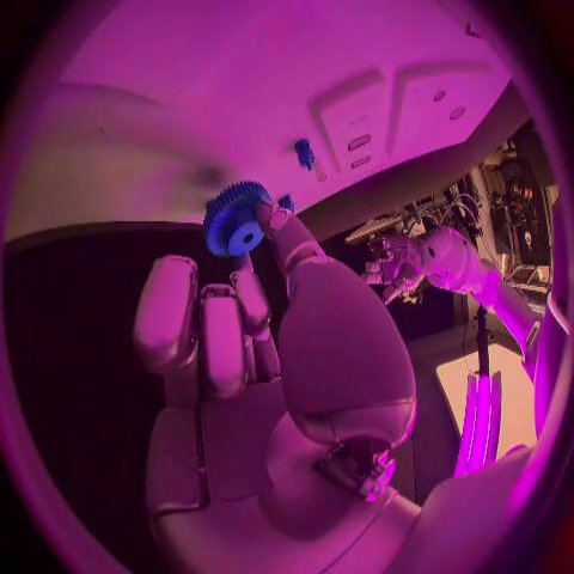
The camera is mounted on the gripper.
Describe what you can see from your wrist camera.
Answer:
The view is round and tinted purple, with my hand's large fingers and palm filling the foreground and a blue toothed wheel at the fingertips. Beyond them is a pale surface with a small blue part and shallow recesses on it. On the right, another robotic hand and arm are visible in front of cluttered equipment and wiring.
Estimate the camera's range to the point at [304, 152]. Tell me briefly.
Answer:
Maybe 0.115 m.
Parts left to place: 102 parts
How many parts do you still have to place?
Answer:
102 parts
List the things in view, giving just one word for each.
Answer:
Fingers, gears, hand, arm, table, wires
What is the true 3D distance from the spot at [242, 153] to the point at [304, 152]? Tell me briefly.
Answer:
Somewhere around 0.051 m.
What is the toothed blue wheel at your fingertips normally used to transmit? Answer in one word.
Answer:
Motion
